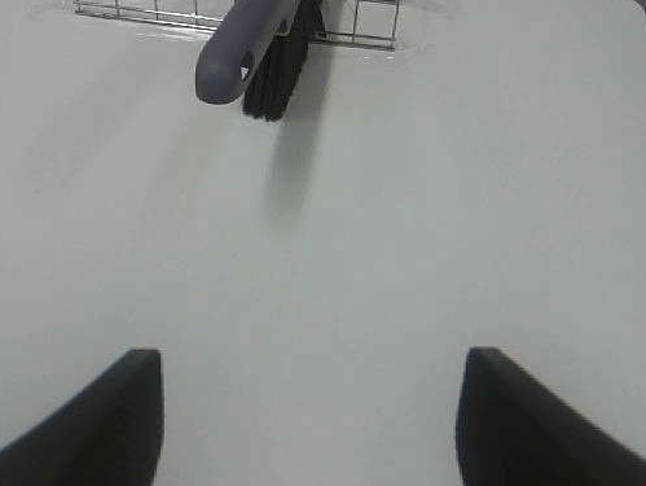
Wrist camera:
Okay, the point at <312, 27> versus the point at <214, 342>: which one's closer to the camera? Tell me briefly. The point at <214, 342>, by the look of it.
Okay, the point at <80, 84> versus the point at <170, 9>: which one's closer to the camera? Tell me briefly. The point at <80, 84>, by the look of it.
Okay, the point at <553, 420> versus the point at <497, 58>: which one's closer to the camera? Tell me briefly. The point at <553, 420>, by the look of it.
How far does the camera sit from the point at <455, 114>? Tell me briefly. 54.3 centimeters or so.
